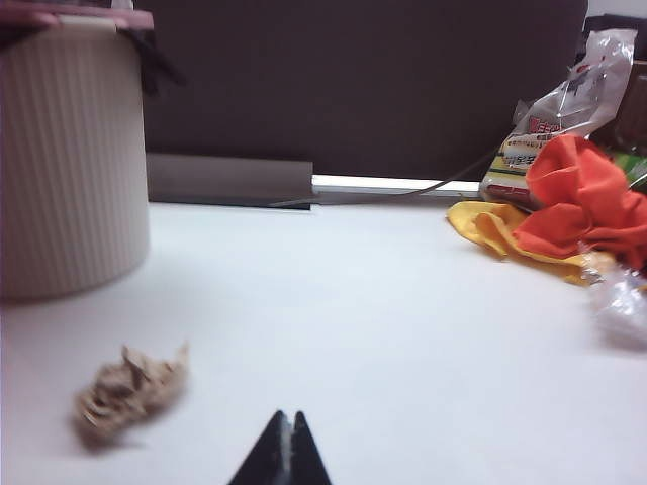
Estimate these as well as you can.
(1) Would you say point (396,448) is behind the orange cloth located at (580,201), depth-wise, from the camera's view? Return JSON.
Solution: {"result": false}
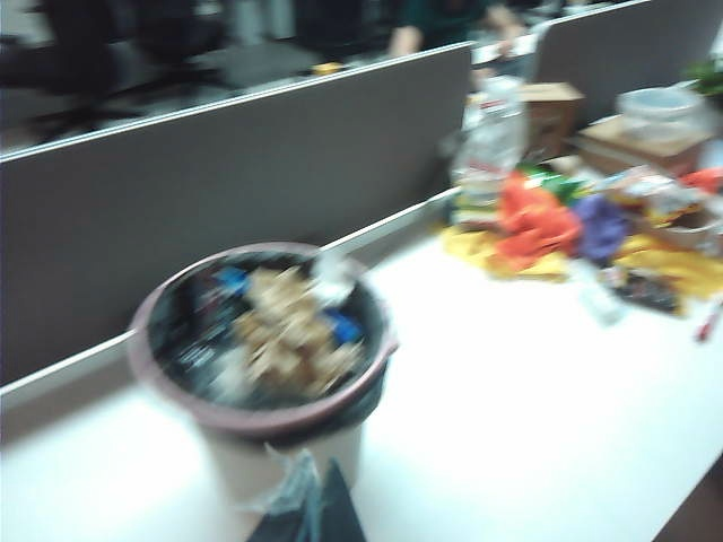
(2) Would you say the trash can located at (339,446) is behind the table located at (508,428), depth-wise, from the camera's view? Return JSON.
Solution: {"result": false}
